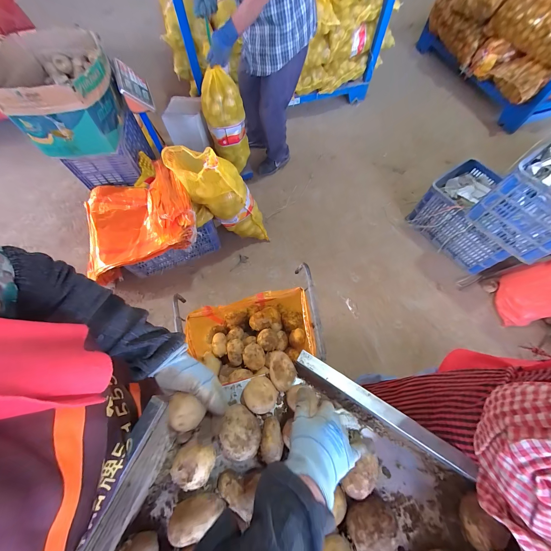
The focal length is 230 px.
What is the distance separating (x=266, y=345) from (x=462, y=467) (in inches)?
17.02

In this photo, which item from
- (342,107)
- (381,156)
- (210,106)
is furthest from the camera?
(342,107)

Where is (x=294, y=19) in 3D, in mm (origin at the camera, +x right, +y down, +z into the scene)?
(77, -1035, 948)

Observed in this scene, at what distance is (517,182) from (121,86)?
1.655m

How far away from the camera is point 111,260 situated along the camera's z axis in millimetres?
1022

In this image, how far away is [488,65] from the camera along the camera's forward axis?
165.5 cm

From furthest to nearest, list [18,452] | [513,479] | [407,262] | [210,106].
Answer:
[407,262]
[210,106]
[513,479]
[18,452]

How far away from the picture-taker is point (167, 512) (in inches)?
14.89

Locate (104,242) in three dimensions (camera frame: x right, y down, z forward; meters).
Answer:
(-0.782, -0.150, 1.073)

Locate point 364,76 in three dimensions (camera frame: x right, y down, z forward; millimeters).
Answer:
(668, -1490, 1752)

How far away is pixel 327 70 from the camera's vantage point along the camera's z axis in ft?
5.403

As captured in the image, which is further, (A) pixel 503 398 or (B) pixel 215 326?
(B) pixel 215 326

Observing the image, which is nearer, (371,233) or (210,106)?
(210,106)

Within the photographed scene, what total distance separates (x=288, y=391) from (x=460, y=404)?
0.290 metres

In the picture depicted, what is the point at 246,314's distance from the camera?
0.742 meters

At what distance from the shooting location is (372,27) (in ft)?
4.922

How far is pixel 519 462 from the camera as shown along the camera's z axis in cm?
21.3

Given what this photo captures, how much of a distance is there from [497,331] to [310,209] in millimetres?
1192

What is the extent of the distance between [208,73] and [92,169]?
757 mm

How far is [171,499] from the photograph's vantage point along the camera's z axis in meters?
0.386

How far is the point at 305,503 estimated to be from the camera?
0.255 m

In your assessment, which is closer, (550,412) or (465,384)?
(550,412)

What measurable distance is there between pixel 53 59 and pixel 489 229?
220.4cm
